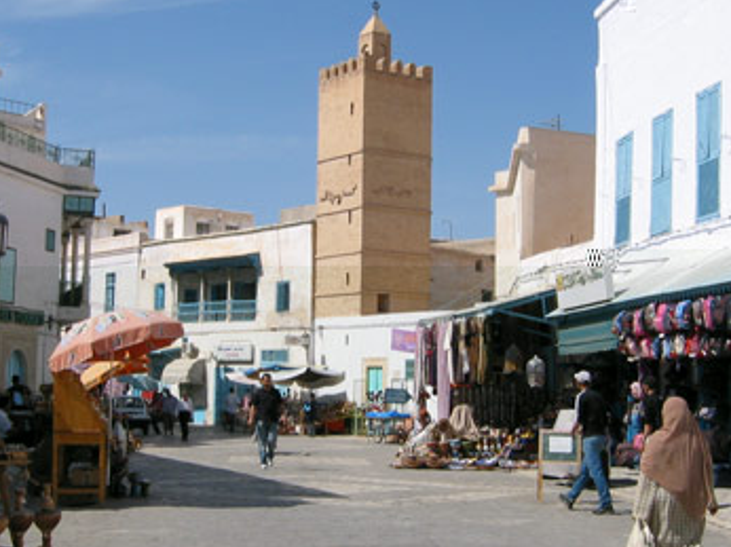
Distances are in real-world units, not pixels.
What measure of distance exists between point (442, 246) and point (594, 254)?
31552mm

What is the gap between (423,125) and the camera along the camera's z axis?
53.0 m

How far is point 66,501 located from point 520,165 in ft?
71.5

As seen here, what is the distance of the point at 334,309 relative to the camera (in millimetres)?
49337

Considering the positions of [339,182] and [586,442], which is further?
[339,182]

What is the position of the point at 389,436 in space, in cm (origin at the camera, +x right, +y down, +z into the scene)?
(63, 424, 3368)

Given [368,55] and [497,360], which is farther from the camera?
[368,55]

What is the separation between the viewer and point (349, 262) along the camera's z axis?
49.1m

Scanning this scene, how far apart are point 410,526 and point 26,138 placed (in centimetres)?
2114

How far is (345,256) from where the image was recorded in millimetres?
49367

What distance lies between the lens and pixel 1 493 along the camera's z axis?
10013 millimetres

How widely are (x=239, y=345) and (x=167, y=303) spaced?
5281 mm

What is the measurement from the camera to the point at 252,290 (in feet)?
168

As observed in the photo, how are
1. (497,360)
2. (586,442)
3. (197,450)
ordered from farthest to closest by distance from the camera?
(197,450) → (497,360) → (586,442)

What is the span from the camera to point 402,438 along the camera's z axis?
31.9 m

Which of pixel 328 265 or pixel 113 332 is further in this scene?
pixel 328 265

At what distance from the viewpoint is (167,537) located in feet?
38.9

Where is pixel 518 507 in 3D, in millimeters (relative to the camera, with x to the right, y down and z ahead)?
(1807, 2767, 15265)

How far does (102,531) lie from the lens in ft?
40.3

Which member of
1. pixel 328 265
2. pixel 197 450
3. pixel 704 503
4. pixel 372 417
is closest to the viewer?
pixel 704 503

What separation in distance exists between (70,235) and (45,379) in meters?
4.24

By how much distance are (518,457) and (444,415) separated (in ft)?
12.1

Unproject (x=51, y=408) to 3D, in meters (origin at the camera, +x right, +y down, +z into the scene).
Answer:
(-3.88, 1.67, 15.93)
